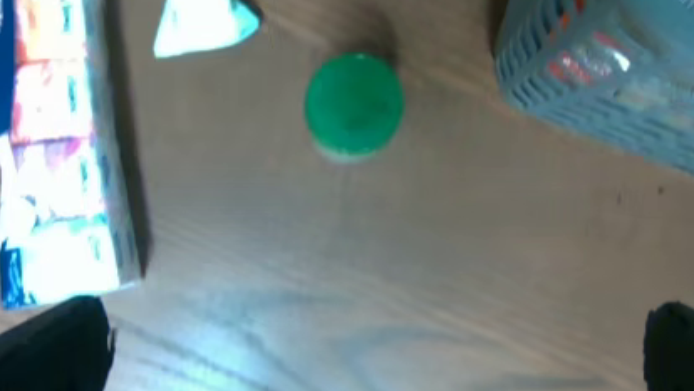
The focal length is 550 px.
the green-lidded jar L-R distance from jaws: left by 1.6 cm
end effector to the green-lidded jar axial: 26.3 cm
